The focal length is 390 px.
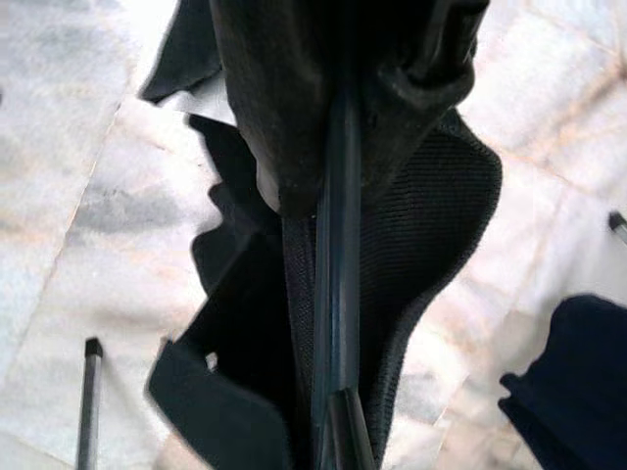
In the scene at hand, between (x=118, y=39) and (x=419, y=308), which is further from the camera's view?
(x=118, y=39)

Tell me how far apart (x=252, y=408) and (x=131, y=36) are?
2.118ft

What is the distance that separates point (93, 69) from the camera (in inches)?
23.34

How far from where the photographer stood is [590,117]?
761 mm

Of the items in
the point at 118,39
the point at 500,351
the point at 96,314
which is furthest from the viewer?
the point at 500,351

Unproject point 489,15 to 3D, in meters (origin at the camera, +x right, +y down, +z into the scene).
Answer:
(0.295, -0.383, 0.668)

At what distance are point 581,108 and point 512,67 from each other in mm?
173

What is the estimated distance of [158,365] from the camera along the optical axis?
17.0 centimetres

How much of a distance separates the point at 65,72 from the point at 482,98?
69.0cm

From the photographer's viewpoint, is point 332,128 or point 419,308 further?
point 419,308

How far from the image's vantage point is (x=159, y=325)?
717 mm

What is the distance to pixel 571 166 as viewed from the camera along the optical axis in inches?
30.94

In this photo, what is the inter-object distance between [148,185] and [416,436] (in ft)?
2.601

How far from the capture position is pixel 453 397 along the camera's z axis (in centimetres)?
89.6

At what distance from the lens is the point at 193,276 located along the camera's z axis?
70.7cm

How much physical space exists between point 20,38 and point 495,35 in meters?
0.752

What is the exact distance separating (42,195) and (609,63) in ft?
3.373

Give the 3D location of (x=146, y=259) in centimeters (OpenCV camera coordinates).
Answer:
(-29.5, 3.5, 68.3)

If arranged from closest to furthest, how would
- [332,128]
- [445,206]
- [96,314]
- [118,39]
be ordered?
[332,128] → [445,206] → [118,39] → [96,314]

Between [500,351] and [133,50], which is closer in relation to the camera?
[133,50]

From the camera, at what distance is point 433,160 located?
3.93 inches

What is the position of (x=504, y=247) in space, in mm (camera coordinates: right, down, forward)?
(390, 15, 814)

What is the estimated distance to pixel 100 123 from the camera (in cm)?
61.5
